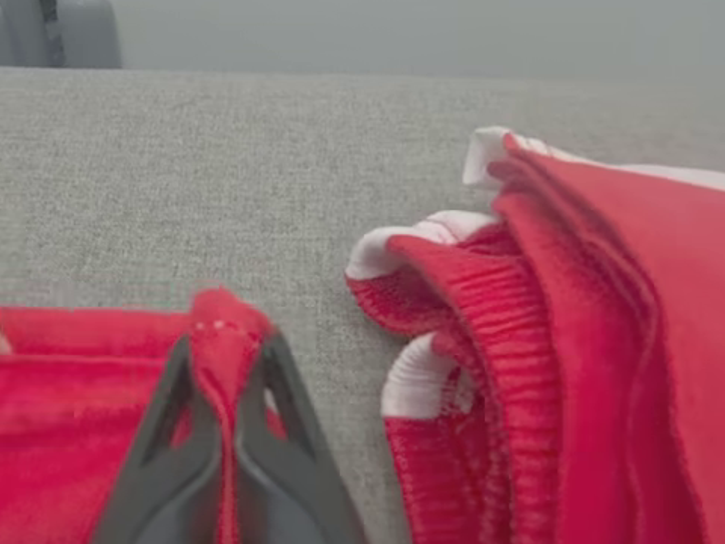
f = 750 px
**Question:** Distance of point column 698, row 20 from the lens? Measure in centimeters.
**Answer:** The camera is 50.2 cm from point column 698, row 20.

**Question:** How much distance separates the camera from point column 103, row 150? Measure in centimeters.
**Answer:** Estimated at 23.0 cm.

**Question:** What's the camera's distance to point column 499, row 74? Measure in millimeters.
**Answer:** Its depth is about 529 mm.

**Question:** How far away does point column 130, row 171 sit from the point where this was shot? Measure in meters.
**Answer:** I'd estimate 0.225 m.

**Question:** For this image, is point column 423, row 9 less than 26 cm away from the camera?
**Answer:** no

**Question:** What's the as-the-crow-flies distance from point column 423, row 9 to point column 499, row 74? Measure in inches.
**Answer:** Approximately 2.9 in.

